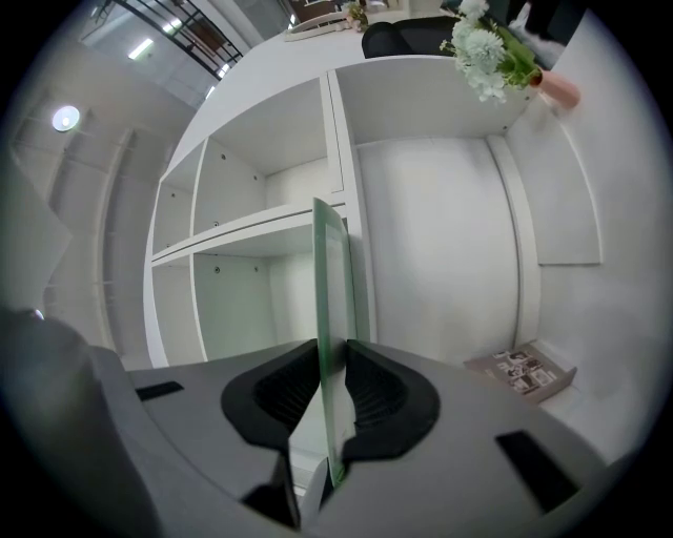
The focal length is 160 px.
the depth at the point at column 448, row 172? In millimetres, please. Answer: 348 mm
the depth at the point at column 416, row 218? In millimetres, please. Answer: 375 mm
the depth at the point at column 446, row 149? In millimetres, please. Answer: 346 mm
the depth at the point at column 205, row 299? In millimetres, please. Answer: 272 mm
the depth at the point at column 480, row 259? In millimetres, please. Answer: 328 mm
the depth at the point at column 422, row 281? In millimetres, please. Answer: 370 mm
